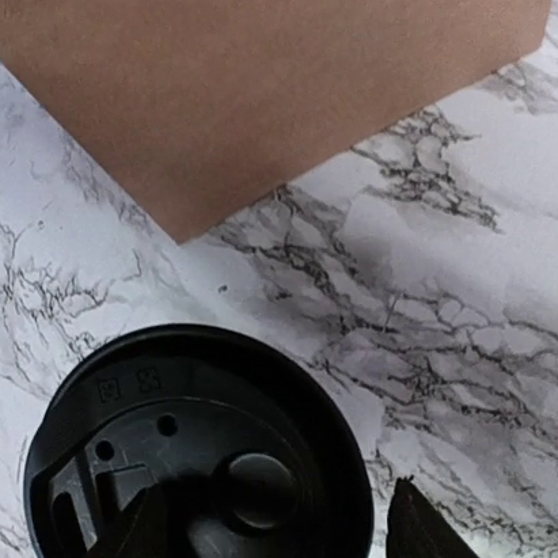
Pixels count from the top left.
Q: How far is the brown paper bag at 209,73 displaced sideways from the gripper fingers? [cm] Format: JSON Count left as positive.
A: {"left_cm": 2.6}
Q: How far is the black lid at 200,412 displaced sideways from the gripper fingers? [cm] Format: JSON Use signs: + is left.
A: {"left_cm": 1.7}
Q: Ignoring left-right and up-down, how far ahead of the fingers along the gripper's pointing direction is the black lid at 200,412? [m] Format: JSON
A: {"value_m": 0.012}
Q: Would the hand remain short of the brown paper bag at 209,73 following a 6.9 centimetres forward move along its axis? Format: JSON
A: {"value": true}
